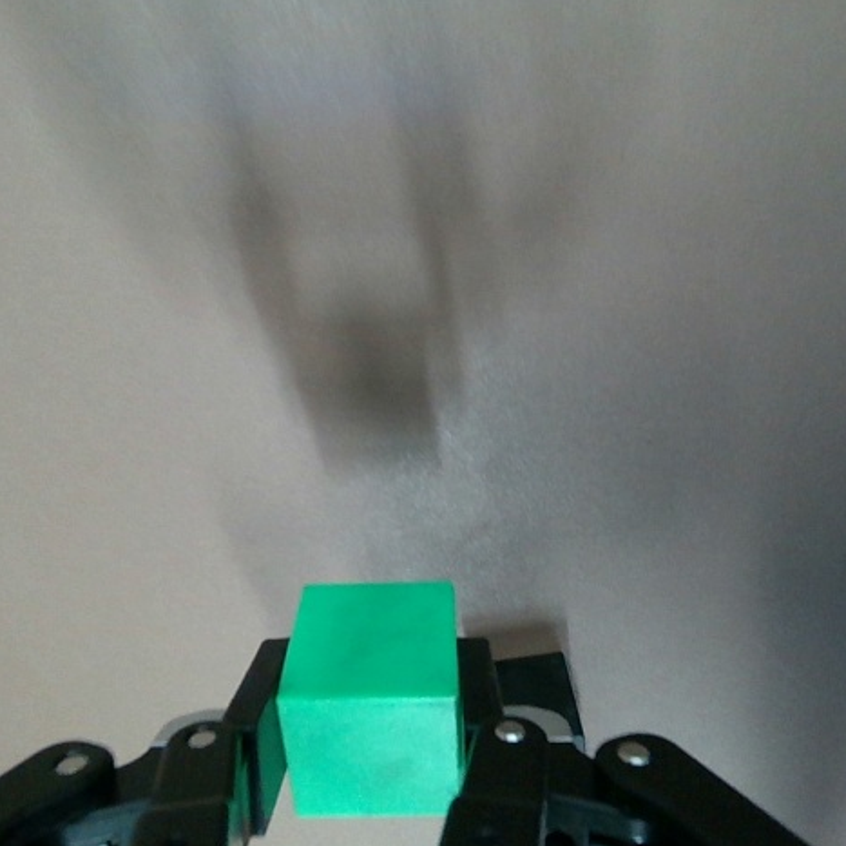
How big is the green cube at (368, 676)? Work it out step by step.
Physical size ≈ 4.6 cm
Endpoints: (366, 583), (372, 813)
Apparent size = sqrt((372 - 366)^2 + (813 - 583)^2) = 230 px
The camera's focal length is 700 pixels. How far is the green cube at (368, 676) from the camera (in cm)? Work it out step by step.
Distance from the camera = focal length * physical size / apparent size = 700 * 4.6 / 230 = 14.0 cm
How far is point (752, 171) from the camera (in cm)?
17.7
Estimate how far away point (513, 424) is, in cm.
20.9
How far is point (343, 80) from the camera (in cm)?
16.5
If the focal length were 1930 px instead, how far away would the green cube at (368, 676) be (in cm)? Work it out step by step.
Distance from the camera = focal length * physical size / apparent size = 1930 * 4.6 / 230 = 38.6 cm
